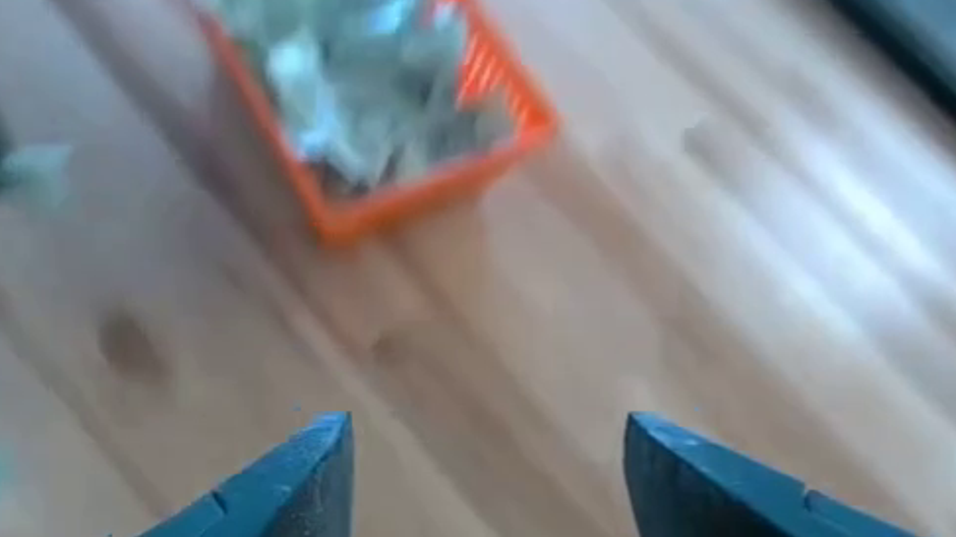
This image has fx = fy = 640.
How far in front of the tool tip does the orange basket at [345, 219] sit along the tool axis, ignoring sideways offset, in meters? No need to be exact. 0.15
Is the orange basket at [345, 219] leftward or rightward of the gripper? left
